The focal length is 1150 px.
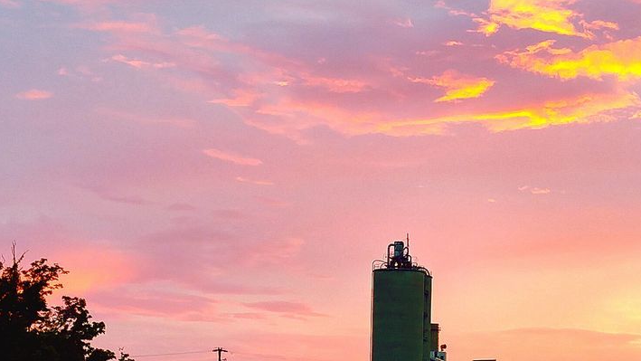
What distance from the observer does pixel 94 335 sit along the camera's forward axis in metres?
63.2

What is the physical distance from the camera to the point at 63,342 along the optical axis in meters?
60.3

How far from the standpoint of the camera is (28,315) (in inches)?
2396

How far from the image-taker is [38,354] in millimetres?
55821

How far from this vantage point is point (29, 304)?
201 ft

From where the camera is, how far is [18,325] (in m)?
58.2

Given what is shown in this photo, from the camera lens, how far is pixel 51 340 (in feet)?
193

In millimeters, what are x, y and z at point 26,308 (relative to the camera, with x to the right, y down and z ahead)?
(-15665, 6843, 60912)

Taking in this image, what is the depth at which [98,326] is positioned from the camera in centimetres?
6356

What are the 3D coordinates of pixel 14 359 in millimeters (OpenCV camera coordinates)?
(-14857, 8703, 55504)

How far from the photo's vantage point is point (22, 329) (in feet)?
191
